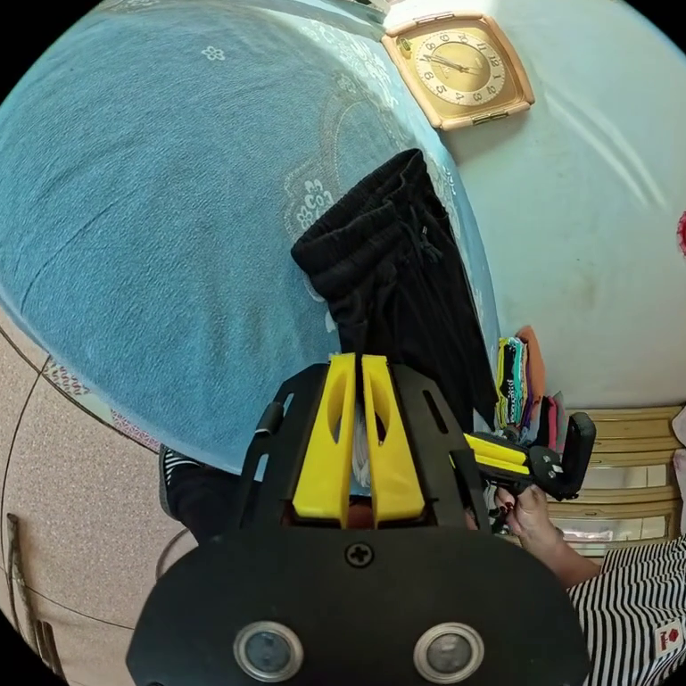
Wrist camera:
Report the depth value at point (215, 310). (Unit: cm) Roughly is fine. Format: JSON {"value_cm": 13}
Report the depth value at point (338, 191). (Unit: cm) Roughly is fine. Format: JSON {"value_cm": 24}
Report the depth value at point (497, 173). (Unit: cm) Roughly is fine. Format: JSON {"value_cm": 71}
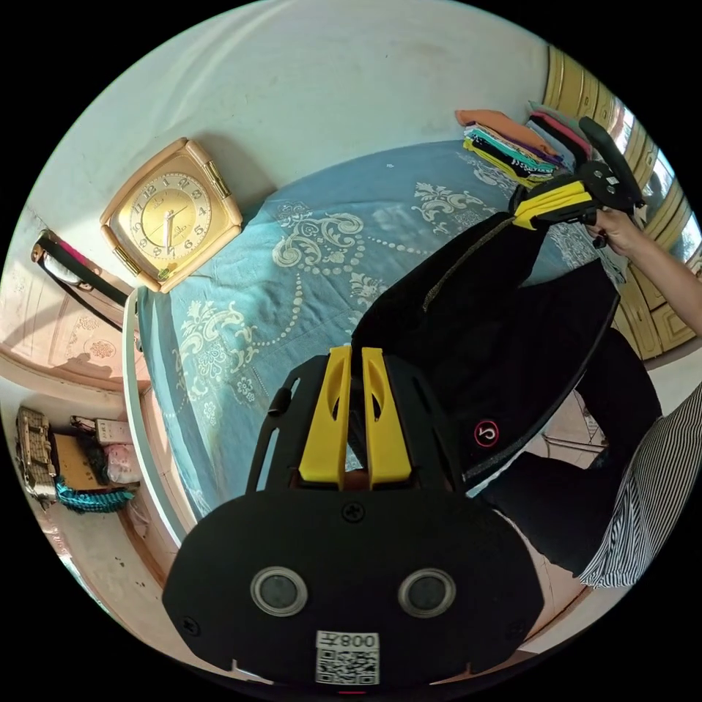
Report the depth value at point (359, 525). (Unit: cm) Roughly is fine. Format: JSON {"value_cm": 4}
Report the depth value at point (175, 289). (Unit: cm) Roughly is fine. Format: JSON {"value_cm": 53}
Report the depth value at point (190, 440). (Unit: cm) Roughly is fine. Format: JSON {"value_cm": 39}
